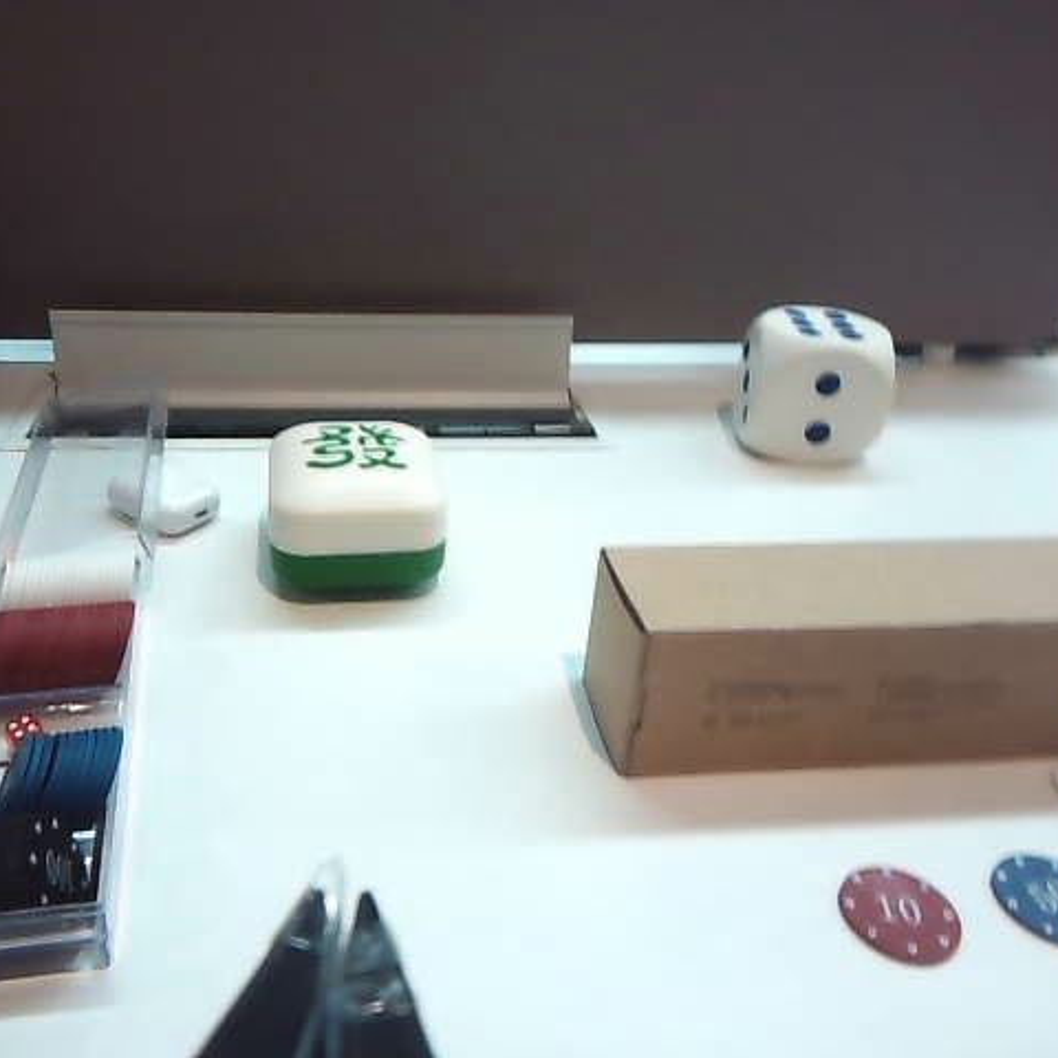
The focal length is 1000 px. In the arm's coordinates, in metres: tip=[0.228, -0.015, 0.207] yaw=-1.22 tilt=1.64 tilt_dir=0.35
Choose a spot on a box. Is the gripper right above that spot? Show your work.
Box: at (856, 651)
Spot straight below the gripper: below the picture
Offset right in the picture ~ 0.166 m
Offset up in the picture ~ 0.253 m
Picture right, in the arm's axes = (cos(yaw), sin(yaw)) = (cos(-1.22), sin(-1.22)) = (0.344, -0.939)
Picture up, in the arm's axes = (-sin(yaw), cos(yaw)) = (0.939, 0.344)
Move = offset right * picture right + offset up * picture up = 0.166 * (0.344, -0.939) + 0.253 * (0.939, 0.344) = (0.295, -0.069) m
Target = tip + move = (0.228, -0.015) + (0.295, -0.069) = (0.523, -0.084) m
Length of the move = sqrt(0.295**2 + (-0.069)**2) = 0.303 m
Lined up (within 0.02 m)? 0.303 >= 0.02, so no
